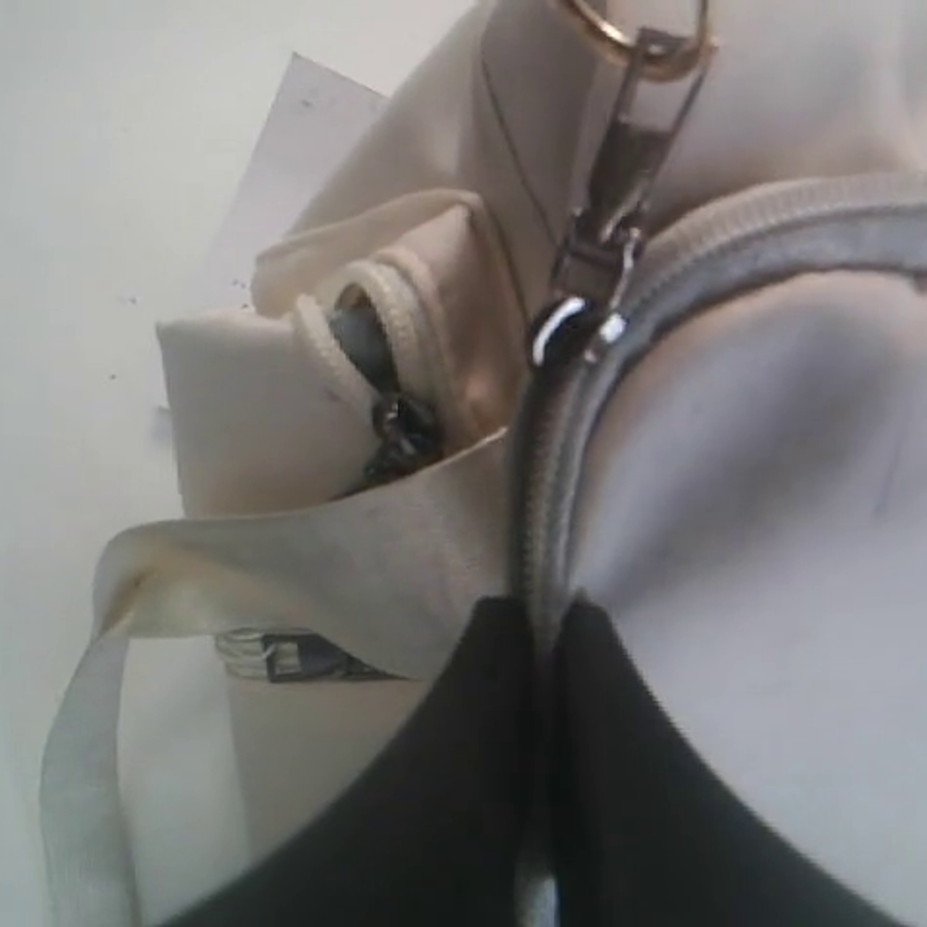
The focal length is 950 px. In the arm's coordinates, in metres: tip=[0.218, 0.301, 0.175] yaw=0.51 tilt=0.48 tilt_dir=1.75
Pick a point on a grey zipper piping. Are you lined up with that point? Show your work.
Grey zipper piping: pixel (902, 223)
Going straight down, the gripper lands at: (443, 584)
Offset right in the picture ≈ 0.040 m
Offset up in the picture ≈ 0.055 m
Picture right, in the arm's axes = (cos(yaw), sin(yaw)) = (cos(0.51), sin(0.51)) = (0.873, 0.488)
Picture up, in the arm's axes = (-sin(yaw), cos(yaw)) = (-0.488, 0.873)
Move = offset right × picture right + offset up × picture up = 0.040 × (0.873, 0.488) + 0.055 × (-0.488, 0.873) = (0.008, 0.068) m
New position = tip + move = (0.218, 0.301) + (0.008, 0.068) = (0.226, 0.369) m
Length of the move = √(0.008² + 0.068²) = 0.068 m
Lined up (within 0.02 m)? 0.068 ≥ 0.02, so no
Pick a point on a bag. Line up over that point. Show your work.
Bag: pixel (825, 472)
Going straight down, the gripper lands at: (443, 584)
Offset right in the picture ≈ 0.037 m
Offset up in the picture ≈ 0.027 m
Picture right, in the arm's axes = (cos(yaw), sin(yaw)) = (cos(0.51), sin(0.51)) = (0.873, 0.488)
Picture up, in the arm's axes = (-sin(yaw), cos(yaw)) = (-0.488, 0.873)
Move = offset right × picture right + offset up × picture up = 0.037 × (0.873, 0.488) + 0.027 × (-0.488, 0.873) = (0.019, 0.042) m
New position = tip + move = (0.218, 0.301) + (0.019, 0.042) = (0.237, 0.343) m
Length of the move = √(0.019² + 0.042²) = 0.046 m
Already lined up (within 0.02 m)? 0.046 ≥ 0.02, so no
